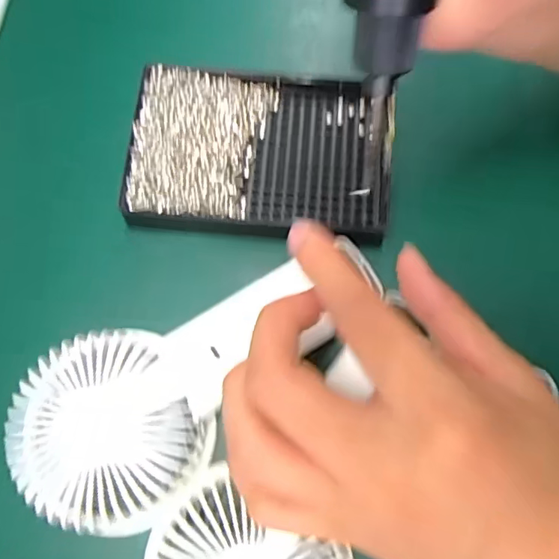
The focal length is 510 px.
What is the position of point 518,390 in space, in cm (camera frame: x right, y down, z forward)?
(7.9, 3.7, 16.8)

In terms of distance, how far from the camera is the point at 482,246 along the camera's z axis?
0.952ft

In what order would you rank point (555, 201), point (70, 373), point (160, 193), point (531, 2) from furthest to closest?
point (555, 201) → point (160, 193) → point (70, 373) → point (531, 2)

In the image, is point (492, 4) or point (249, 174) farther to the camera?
point (249, 174)

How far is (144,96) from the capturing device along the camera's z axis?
0.272 metres

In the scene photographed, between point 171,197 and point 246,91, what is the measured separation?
0.247 ft

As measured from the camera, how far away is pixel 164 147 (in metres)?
0.264

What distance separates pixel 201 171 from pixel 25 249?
0.102m

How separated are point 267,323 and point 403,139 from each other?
0.594 ft

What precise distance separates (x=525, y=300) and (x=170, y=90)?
0.223 metres

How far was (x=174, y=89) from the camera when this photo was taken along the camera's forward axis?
27.4 centimetres

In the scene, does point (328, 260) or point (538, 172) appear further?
point (538, 172)

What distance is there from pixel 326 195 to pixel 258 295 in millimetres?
70

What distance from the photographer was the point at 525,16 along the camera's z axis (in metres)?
0.163

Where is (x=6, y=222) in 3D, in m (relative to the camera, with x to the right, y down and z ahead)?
(-0.145, -0.030, 0.269)

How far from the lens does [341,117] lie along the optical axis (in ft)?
0.925

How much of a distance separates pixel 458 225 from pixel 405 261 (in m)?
0.111

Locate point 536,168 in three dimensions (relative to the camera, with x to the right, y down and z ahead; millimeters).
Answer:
(150, -65, 297)

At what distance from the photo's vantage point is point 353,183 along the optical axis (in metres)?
0.272

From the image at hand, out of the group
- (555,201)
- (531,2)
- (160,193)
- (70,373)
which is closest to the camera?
(531,2)

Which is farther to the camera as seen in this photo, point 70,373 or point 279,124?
point 279,124

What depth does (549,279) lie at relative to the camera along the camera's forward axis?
0.913 ft

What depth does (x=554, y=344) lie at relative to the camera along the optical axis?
261mm
